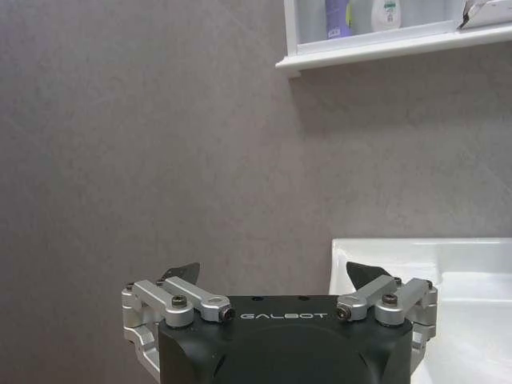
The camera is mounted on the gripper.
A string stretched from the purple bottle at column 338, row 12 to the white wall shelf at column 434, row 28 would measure 163 mm.
